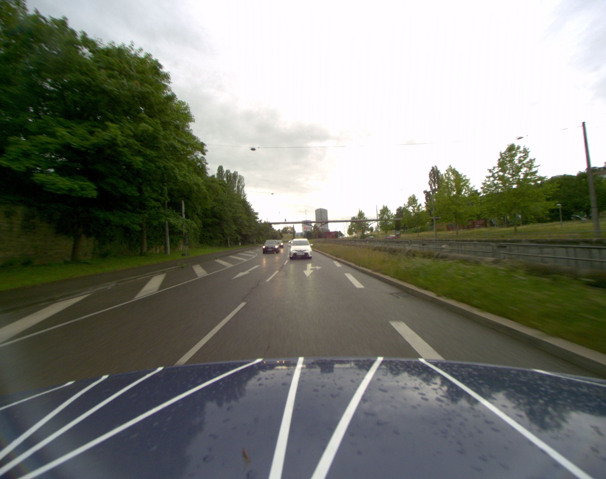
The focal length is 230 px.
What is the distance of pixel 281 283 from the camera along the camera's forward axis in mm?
8971

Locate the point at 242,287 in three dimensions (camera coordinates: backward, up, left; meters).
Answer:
(-8.44, -1.75, 2.19)

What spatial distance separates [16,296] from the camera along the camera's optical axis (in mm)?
7376

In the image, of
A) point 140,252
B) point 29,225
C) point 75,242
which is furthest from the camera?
point 140,252

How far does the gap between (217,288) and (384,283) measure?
231 inches

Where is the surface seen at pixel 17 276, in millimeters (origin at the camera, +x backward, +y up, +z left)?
(-10281, -1643, 12677)

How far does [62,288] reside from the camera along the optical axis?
27.5 feet

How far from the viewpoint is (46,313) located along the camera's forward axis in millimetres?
5983

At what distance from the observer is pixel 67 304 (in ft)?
22.4

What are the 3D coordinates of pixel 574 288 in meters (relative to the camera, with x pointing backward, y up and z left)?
(-4.41, -0.91, -5.06)

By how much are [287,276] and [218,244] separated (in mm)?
32923

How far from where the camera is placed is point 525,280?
524cm

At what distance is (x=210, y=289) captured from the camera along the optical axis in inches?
327

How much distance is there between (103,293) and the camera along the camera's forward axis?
8.12 meters

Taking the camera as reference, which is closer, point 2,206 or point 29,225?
point 2,206

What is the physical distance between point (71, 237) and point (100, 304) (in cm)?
1233

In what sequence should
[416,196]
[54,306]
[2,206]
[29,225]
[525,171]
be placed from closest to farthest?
[54,306] < [2,206] < [29,225] < [525,171] < [416,196]

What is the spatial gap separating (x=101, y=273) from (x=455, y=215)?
5471 centimetres

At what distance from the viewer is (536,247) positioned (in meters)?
16.7

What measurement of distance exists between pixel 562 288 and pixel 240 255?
24664 mm

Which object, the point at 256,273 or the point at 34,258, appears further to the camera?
the point at 34,258

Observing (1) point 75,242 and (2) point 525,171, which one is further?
(2) point 525,171

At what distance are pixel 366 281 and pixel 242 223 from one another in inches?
1680
